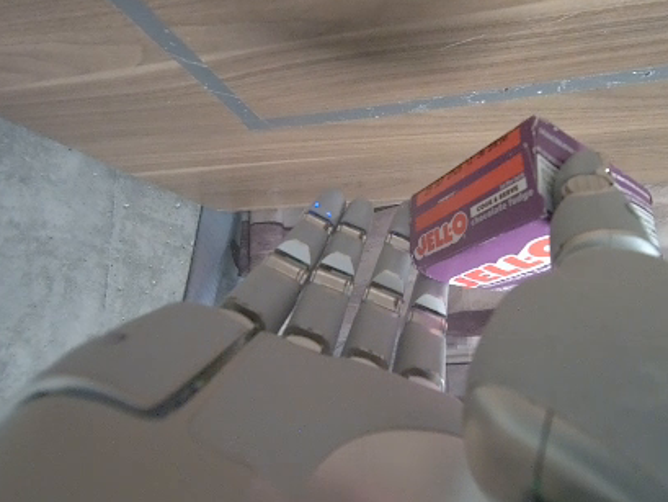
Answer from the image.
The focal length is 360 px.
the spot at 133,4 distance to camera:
24cm.
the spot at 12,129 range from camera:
41cm.
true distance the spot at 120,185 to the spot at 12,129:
12cm.
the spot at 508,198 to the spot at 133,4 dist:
25cm.
